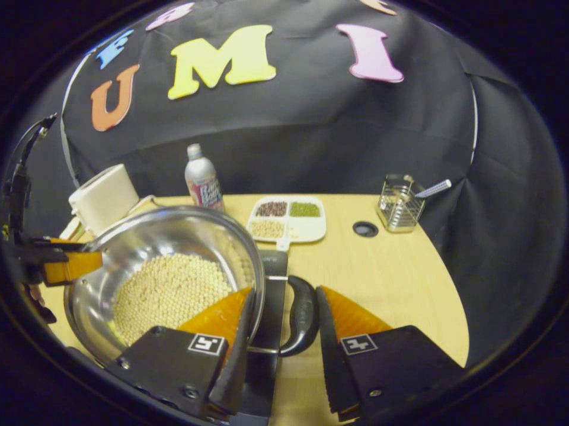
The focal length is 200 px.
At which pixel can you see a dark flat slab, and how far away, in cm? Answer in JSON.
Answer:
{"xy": [271, 295], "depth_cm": 16.0}

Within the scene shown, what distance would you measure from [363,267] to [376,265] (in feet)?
0.082

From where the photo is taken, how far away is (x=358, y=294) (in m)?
0.233

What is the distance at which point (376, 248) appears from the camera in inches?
12.13

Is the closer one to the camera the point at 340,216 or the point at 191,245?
the point at 191,245

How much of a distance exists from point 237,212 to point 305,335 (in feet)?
1.250

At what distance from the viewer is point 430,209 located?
1.893 ft

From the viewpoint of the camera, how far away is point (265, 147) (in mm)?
537

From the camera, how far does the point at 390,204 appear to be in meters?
0.345

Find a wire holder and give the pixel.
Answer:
(399, 207)

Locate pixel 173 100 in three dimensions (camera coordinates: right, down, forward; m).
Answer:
(-0.369, -0.432, 0.443)

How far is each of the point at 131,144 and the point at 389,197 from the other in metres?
0.860

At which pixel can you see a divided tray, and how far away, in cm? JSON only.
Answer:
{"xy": [287, 218], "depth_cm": 39.6}

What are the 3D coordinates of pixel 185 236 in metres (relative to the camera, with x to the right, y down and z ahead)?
(-0.133, 0.035, 0.228)

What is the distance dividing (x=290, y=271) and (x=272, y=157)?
0.406 metres

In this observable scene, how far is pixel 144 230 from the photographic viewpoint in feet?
0.718

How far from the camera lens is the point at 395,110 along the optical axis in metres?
0.415

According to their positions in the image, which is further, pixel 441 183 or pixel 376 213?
pixel 376 213

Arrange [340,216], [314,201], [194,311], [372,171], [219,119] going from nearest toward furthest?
[194,311] < [340,216] < [314,201] < [219,119] < [372,171]

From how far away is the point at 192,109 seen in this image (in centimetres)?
47.0
